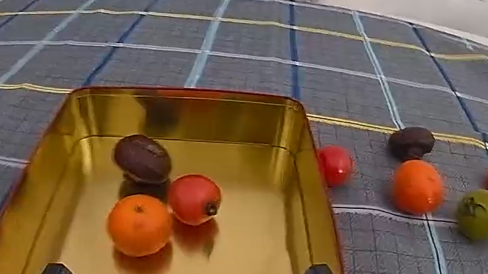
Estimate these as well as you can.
### To make the green fruit near <479, 215>'s bounding box enclose the orange near <139, 225> as well, do you extend it on the right or left side?
left

### Quick one: tapping the small red fruit near <336, 165> to move it nearer the orange near <139, 225>. left or right side, as seen in the image?
right

### Tracing a straight line with your finger from the dark brown fruit near <142, 159> toward the green fruit near <479, 215>, do you move left or right?
right

### If y increases upward from the bottom of the image, is the y of the orange near <139, 225> minus the y of the small red fruit near <336, 165> negative or positive?
negative

### Which edge of the photo, right or left, is the dark brown fruit near <142, 159> nearer to?
left

